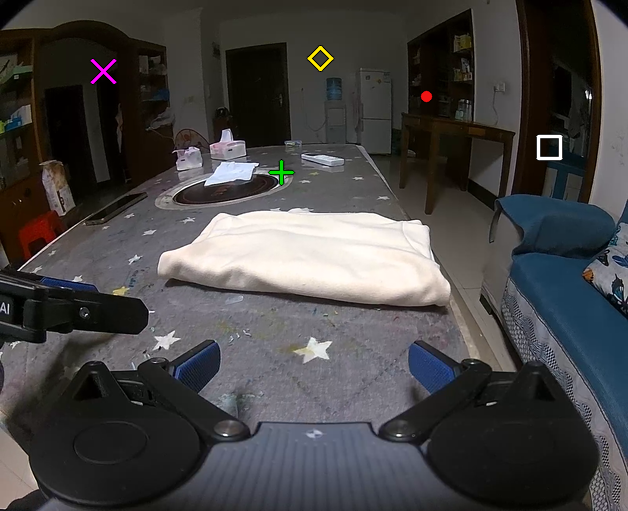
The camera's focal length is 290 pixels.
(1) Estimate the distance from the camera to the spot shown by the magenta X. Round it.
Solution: about 2.9 meters
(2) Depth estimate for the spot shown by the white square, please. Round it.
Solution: about 1.7 meters
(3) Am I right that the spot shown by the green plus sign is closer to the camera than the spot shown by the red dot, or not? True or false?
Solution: true
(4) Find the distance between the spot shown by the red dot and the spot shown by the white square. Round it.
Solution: about 2.5 meters
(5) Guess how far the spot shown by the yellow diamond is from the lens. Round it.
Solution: about 3.9 meters
